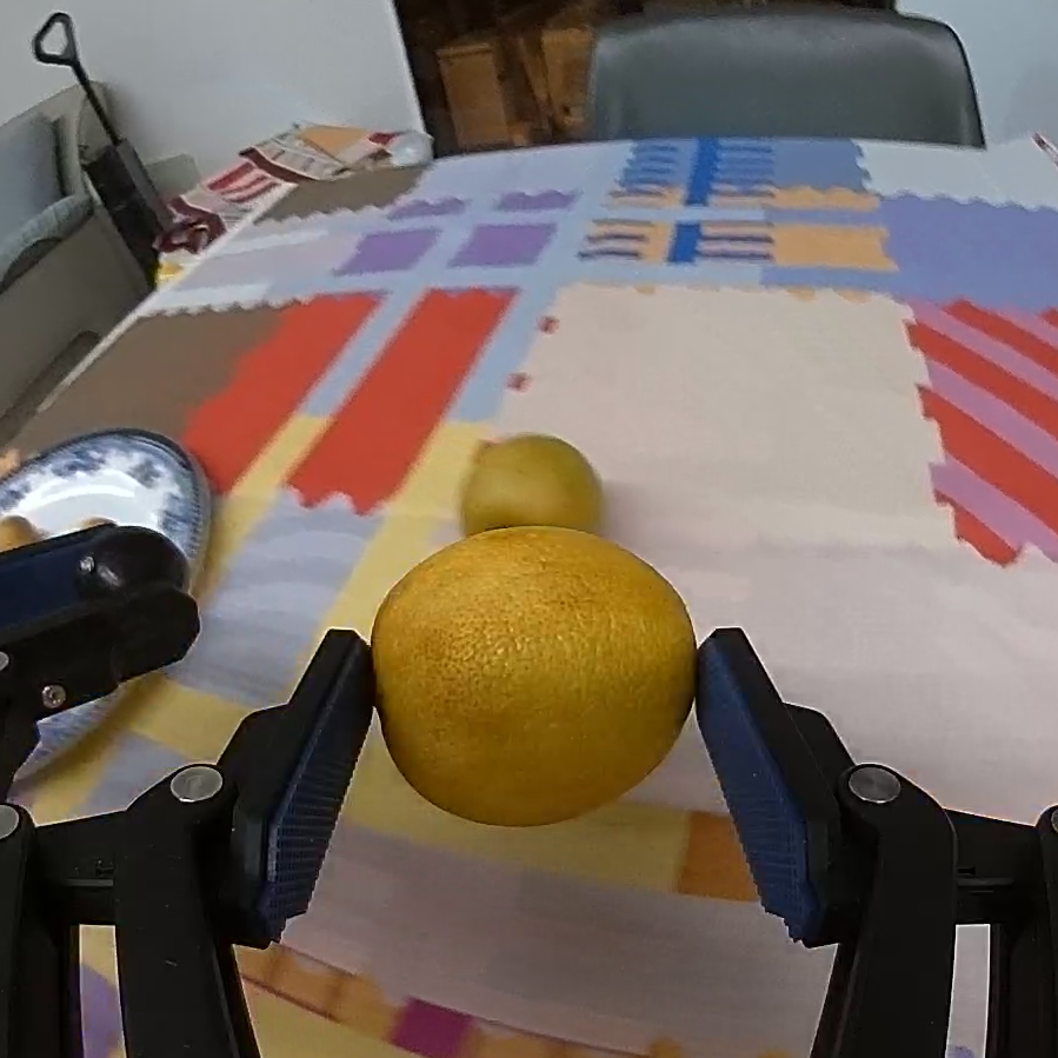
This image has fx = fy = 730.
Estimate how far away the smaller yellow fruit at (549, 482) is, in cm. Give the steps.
Real size ≈ 4.4 cm
Edges: (463, 485), (599, 481)
Size in the image = √((599 - 463)² + (485 - 481)²) = 136 px
Depth = focal length · real size / size in the image = 730 · 4.4 / 136 = 23.6 cm
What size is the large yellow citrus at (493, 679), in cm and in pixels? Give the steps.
Real size ≈ 4.9 cm
Edges: (376, 691), (693, 659)
Size in the image = √((693 - 376)² + (691 - 659)²) = 319 px
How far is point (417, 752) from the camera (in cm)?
10.1
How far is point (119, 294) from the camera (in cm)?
189.8
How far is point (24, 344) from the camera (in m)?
1.57
